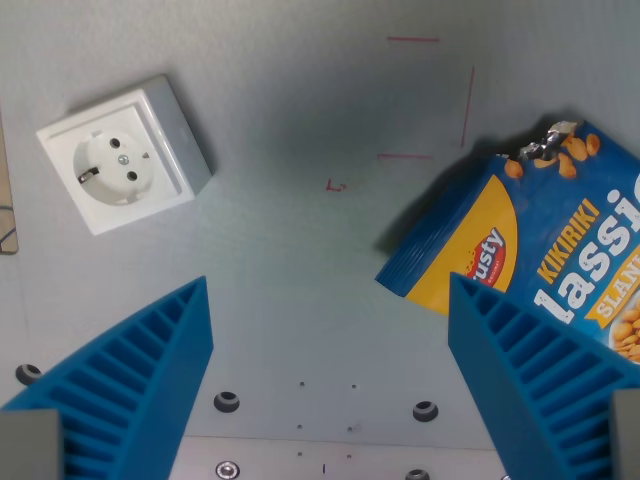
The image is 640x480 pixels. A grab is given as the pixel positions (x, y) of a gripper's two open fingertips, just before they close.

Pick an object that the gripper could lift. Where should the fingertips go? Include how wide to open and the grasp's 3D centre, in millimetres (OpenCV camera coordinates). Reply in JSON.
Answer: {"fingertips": [[78, 90], [177, 209]], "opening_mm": 81, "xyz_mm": [-106, -56, 337]}

